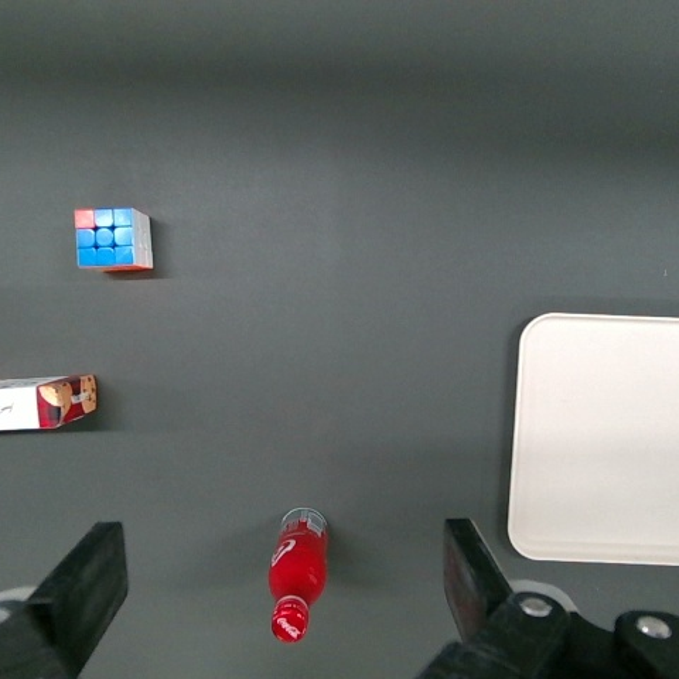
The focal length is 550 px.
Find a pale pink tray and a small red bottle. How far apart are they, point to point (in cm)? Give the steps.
Pale pink tray: at (642, 440), depth ~ 58.4 cm
Small red bottle: at (299, 573), depth ~ 45.0 cm
Gap across the image ~ 37.3 cm
Depth gap = 58.4 - 45.0 = 13.4 cm
Distance = sqrt(gap across the image**2 + depth gap**2) = sqrt(37.3**2 + 13.4**2) = 39.6 cm
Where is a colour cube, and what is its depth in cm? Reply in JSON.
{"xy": [115, 238], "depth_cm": 52.4}
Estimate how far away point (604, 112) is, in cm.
56.5
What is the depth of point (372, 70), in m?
0.565
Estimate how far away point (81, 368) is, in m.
0.589
